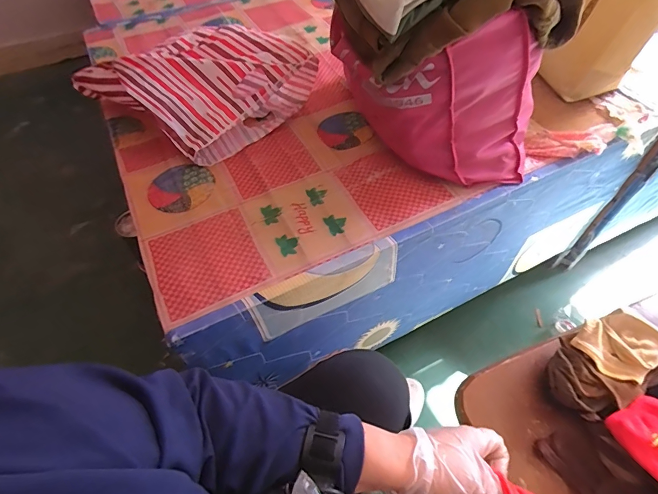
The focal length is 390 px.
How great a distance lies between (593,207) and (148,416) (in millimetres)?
963

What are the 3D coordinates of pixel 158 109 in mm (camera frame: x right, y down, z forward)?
(-299, -241, 685)

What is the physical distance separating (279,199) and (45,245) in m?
1.05

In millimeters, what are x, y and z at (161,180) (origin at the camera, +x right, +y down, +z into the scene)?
(-280, -111, 655)

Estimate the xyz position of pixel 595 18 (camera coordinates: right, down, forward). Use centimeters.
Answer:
(46.5, -39.8, 68.1)

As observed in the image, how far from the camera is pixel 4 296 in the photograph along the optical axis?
1170mm

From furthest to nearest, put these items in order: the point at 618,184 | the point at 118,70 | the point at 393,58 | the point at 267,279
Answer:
the point at 618,184
the point at 118,70
the point at 267,279
the point at 393,58

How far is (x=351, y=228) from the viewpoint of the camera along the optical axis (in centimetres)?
59.7

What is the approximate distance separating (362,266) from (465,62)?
29.7 centimetres

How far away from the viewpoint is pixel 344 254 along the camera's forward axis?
1.852 ft

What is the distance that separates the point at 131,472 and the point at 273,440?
13.8cm

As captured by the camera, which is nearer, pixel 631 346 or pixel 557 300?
pixel 631 346

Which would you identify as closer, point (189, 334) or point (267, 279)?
point (189, 334)

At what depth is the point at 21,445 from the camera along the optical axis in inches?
7.48

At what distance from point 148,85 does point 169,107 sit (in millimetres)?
55

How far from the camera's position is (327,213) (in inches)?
24.25

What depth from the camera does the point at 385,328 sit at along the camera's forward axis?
79.5 cm

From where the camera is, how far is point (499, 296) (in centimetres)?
105.2

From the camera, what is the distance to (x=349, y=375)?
0.49 meters

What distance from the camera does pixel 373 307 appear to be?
69.2 centimetres

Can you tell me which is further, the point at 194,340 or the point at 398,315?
the point at 398,315

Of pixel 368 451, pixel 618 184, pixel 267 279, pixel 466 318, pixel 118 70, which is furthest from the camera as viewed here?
pixel 466 318

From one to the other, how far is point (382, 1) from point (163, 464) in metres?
0.49
